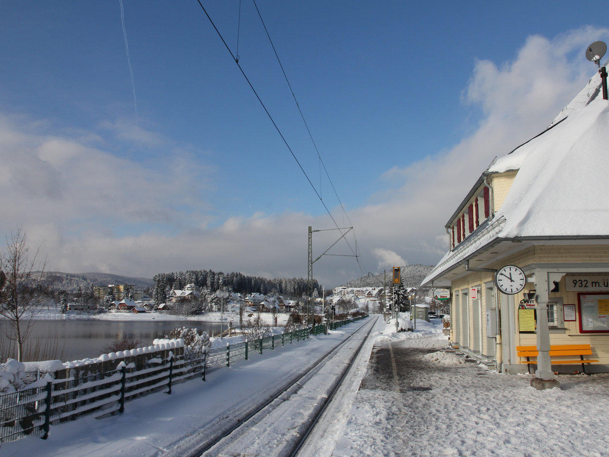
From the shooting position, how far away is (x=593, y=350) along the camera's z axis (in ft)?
39.0

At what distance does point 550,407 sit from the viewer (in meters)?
8.23

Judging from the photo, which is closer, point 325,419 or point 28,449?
point 28,449

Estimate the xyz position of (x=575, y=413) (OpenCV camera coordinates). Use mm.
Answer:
(5275, 3602, 7704)

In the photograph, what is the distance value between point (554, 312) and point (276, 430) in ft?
31.0

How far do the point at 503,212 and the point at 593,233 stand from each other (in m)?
2.94

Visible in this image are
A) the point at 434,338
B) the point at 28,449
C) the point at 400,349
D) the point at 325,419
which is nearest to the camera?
the point at 28,449

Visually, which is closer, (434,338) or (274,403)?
(274,403)

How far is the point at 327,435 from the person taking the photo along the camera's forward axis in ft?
24.3

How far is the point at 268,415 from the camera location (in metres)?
8.83

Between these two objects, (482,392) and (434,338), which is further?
(434,338)

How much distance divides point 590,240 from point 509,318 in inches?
150

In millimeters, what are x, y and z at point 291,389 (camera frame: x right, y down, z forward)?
(-341, 4578, 11802)

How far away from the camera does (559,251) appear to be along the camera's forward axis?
1027cm

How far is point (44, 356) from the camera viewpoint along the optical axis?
610 inches

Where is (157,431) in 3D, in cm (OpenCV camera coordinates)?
(-262, 364, 758)

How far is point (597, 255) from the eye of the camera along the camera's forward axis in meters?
10.2

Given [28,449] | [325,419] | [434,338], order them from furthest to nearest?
[434,338] > [325,419] > [28,449]

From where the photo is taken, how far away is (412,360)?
17628 millimetres

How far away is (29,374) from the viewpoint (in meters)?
7.17

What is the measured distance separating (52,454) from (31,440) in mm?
515

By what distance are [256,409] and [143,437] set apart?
2751 millimetres

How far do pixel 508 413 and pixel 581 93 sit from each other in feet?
54.4
